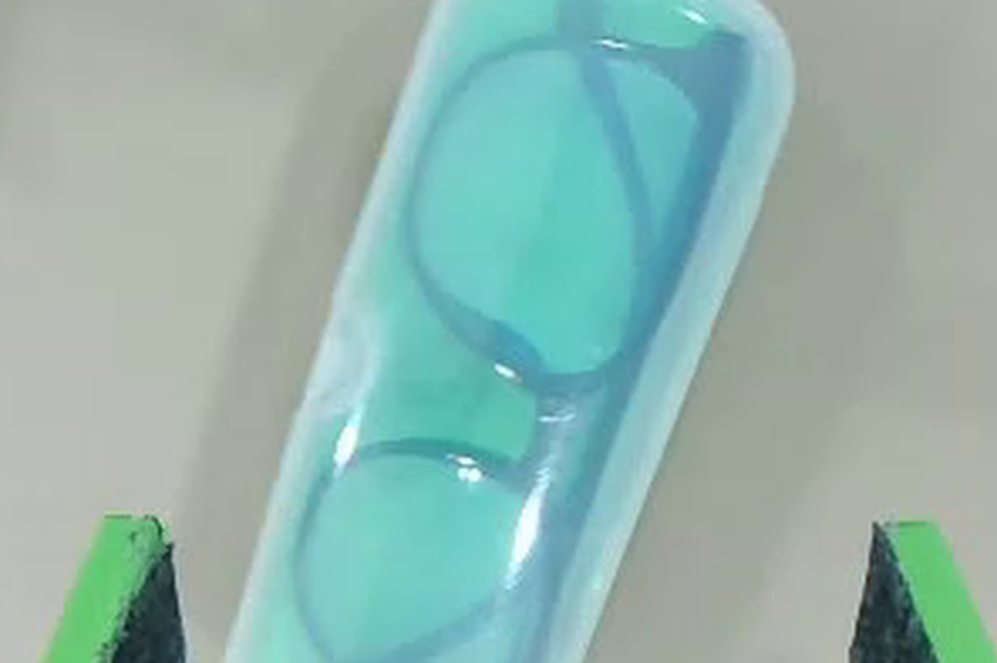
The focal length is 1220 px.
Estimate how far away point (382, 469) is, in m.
0.21
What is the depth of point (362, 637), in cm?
22.0
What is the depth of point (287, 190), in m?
0.21
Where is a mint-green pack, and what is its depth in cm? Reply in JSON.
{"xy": [517, 419], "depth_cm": 21.3}
